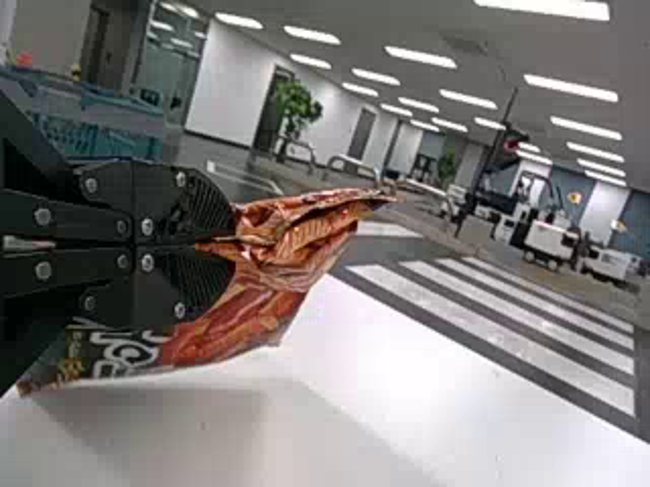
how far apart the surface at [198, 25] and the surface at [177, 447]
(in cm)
1081.8 centimeters
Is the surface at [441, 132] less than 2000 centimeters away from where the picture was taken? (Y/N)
Y
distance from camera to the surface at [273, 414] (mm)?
334 millimeters
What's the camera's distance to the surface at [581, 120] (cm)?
710.9 centimeters
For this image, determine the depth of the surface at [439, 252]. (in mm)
5723 millimeters
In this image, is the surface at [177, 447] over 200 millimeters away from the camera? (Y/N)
Y
